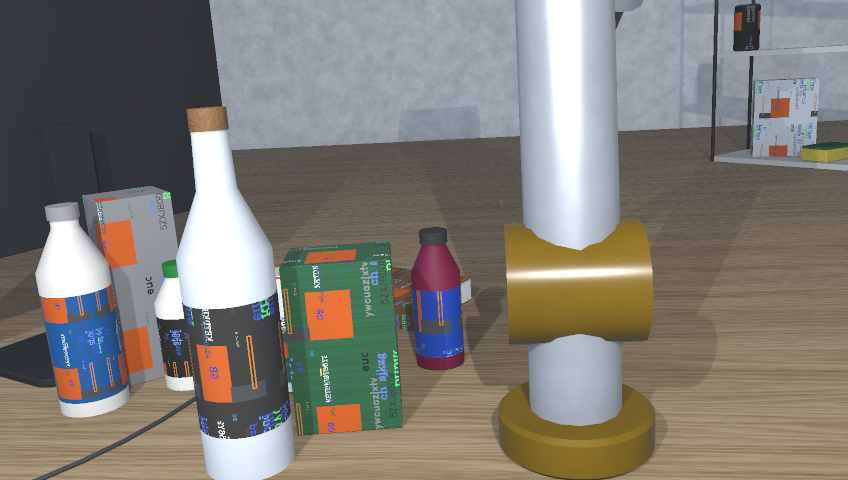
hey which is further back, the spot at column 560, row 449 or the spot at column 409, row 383 The spot at column 409, row 383
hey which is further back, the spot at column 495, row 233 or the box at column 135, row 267 The spot at column 495, row 233
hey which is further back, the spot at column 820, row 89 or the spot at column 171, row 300 The spot at column 820, row 89
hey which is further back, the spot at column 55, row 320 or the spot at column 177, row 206 The spot at column 177, row 206
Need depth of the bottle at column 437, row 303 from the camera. ~791 millimetres
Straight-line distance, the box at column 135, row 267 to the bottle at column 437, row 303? ~327 millimetres
